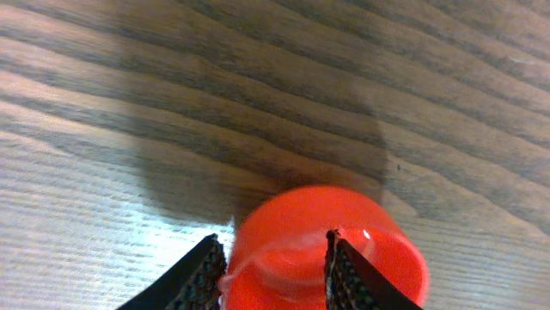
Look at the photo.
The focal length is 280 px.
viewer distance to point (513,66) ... 0.10 metres
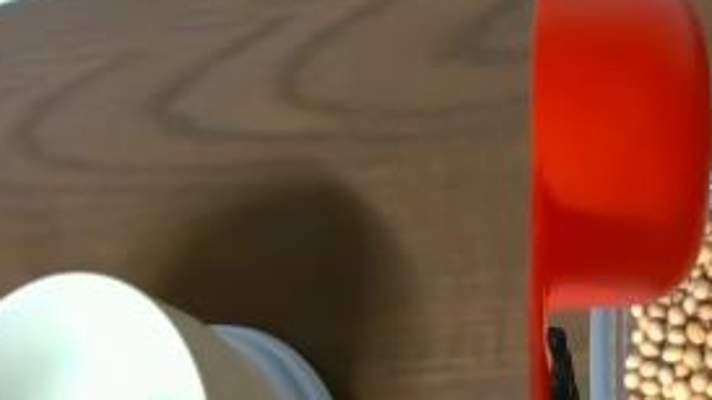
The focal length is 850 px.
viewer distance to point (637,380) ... 0.27 metres
